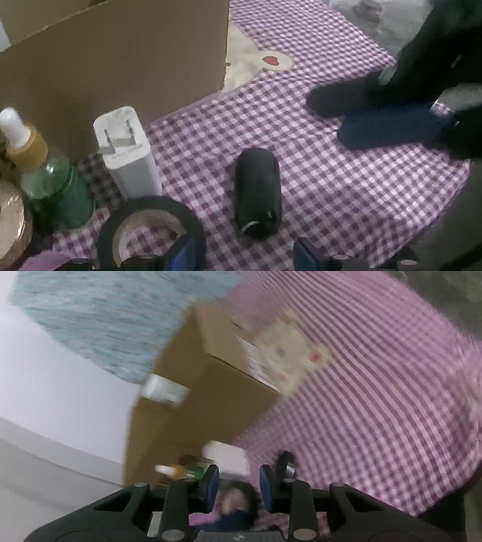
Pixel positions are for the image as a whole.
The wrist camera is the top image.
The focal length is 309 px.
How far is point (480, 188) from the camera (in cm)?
88.5
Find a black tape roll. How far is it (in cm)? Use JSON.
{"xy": [149, 219], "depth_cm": 18.0}
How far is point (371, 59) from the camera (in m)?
0.304
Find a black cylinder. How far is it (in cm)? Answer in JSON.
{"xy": [258, 194], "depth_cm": 18.4}
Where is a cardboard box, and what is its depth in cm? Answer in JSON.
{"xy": [79, 44], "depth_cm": 14.1}
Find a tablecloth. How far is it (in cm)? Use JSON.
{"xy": [347, 187], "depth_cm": 21.0}
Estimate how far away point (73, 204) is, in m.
0.158
